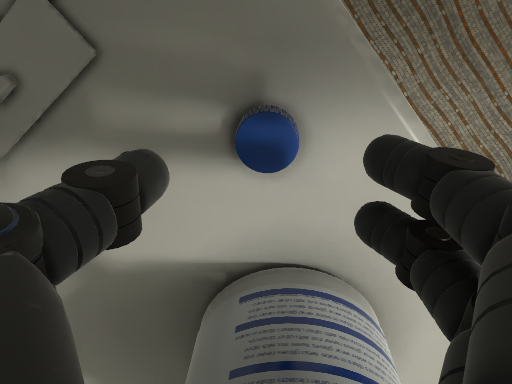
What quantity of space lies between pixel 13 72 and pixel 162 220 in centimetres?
13.3

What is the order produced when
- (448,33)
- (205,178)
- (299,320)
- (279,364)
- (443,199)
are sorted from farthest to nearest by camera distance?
(448,33), (205,178), (299,320), (279,364), (443,199)

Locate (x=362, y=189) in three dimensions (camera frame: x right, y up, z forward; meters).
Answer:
(0.074, 0.002, 0.249)

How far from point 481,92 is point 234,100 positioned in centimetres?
111.5

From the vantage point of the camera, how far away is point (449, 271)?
0.116 metres

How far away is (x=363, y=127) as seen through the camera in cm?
23.0

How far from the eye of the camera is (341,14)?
20.5cm

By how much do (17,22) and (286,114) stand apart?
0.166 metres

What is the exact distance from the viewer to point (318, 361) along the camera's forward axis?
0.652 feet

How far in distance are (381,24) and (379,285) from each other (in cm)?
94.0

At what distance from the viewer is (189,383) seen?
0.229m

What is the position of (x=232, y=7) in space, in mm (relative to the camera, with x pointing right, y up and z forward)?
(-13, 105, 204)

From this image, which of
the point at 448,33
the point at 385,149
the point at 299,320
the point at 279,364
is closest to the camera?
the point at 385,149

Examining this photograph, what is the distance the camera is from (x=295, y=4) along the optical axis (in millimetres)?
202

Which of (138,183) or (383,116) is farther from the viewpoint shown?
(383,116)

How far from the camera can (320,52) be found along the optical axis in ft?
0.696

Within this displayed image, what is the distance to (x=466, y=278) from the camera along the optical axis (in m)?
0.112

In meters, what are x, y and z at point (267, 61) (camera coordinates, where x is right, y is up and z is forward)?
(0.007, 0.079, 0.216)

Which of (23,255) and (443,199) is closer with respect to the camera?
(23,255)

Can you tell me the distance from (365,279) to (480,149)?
1090mm

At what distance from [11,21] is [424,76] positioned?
109.3 centimetres

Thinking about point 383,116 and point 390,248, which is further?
point 383,116

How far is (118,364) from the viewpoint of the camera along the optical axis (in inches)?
13.41
